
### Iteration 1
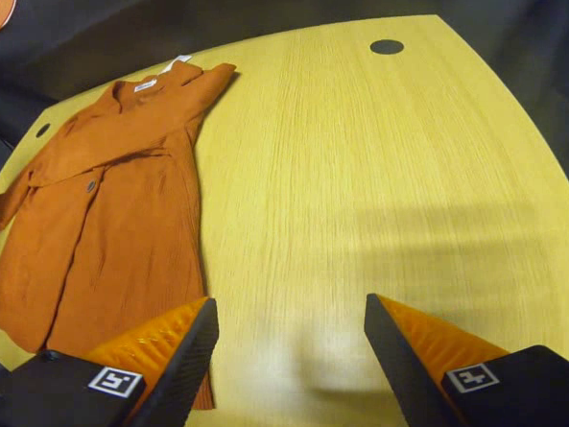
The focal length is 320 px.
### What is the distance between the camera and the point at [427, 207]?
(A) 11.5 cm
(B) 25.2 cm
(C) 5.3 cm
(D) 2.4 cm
B


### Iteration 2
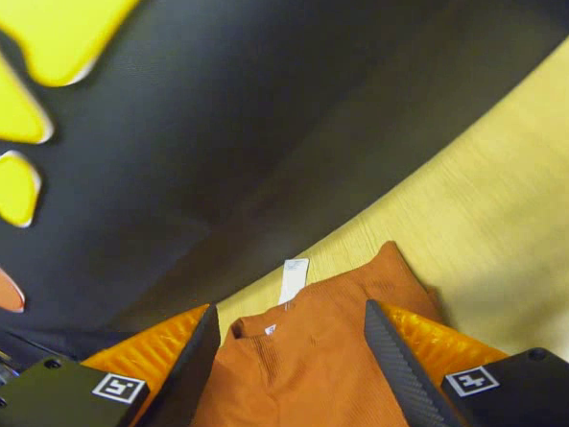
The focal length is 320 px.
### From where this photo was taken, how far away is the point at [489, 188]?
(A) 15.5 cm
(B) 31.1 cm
B

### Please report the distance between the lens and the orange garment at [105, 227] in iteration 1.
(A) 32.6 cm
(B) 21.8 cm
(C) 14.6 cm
A

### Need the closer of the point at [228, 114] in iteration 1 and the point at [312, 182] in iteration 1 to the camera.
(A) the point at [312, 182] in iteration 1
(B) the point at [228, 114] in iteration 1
A

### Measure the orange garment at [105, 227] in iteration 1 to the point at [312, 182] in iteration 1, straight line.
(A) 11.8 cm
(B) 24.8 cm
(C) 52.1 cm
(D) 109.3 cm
B

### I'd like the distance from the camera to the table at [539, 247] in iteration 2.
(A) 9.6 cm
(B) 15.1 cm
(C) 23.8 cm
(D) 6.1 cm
C

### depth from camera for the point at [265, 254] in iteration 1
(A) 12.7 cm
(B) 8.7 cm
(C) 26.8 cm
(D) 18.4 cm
C

